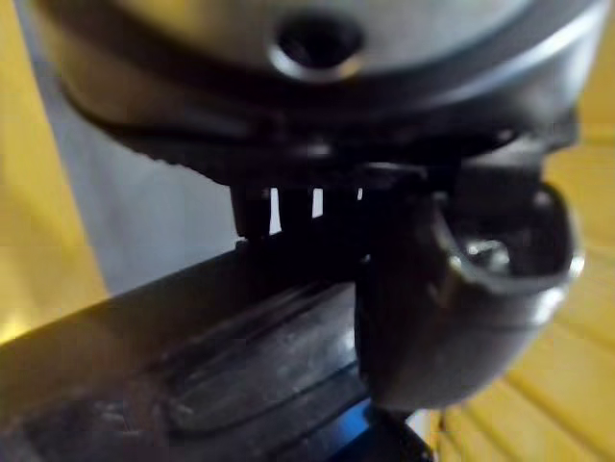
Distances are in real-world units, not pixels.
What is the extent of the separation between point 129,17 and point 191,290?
57 millimetres

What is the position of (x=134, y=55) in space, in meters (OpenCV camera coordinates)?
(-0.028, -0.029, 0.043)

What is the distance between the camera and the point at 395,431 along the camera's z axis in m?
0.075

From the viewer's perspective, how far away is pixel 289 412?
89 millimetres

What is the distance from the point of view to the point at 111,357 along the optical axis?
6.2cm

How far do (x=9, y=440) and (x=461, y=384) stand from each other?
91mm

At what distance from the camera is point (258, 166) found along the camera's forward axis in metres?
0.055

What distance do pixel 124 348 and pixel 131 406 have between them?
0.013 meters

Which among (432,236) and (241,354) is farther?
(241,354)

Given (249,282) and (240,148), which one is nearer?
(240,148)

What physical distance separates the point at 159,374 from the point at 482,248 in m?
0.073

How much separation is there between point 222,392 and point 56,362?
0.118ft

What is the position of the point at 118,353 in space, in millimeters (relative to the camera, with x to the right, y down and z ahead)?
(-44, 24, 63)

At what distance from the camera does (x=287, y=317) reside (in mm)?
75

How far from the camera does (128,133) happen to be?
54mm

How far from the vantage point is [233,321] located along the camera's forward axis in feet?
0.230

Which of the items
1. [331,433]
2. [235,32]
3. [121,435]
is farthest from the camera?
[331,433]

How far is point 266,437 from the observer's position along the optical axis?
0.274ft

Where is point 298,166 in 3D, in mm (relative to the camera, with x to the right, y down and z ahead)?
(-4, -15, 55)

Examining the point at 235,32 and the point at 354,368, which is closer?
the point at 235,32

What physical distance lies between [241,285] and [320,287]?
2.1 centimetres

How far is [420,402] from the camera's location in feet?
0.227

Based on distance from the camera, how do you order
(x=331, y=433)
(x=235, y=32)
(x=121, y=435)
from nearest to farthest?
(x=235, y=32)
(x=121, y=435)
(x=331, y=433)
